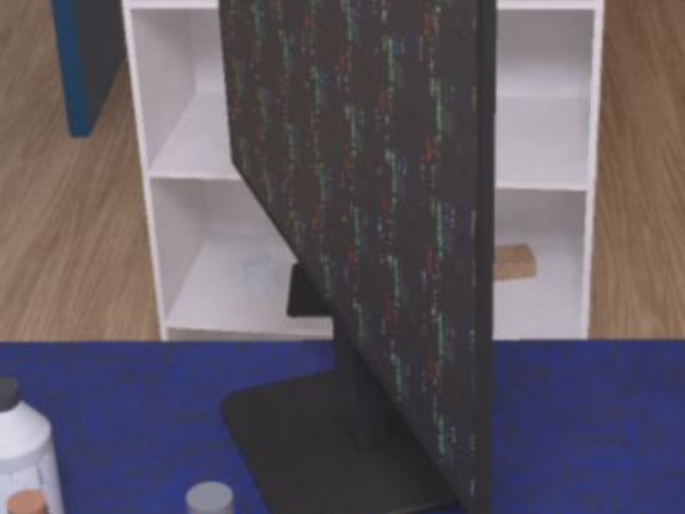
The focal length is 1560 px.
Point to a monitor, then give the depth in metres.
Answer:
[363, 189], 1.127 metres

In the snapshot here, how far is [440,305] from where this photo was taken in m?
1.017

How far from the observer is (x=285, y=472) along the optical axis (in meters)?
1.309

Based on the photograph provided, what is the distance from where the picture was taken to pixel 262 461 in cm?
132.3

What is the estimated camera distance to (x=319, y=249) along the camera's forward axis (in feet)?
4.189

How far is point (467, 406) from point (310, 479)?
0.324 metres

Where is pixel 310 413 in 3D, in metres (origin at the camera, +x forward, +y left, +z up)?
(1.383, 0.028, -0.138)

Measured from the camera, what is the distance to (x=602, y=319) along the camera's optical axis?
108.18 inches

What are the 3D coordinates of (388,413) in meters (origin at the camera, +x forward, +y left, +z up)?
(1.379, -0.040, -0.137)

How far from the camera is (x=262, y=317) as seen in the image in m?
2.299

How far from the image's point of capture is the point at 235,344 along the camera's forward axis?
1507mm

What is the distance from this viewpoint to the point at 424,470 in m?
1.306
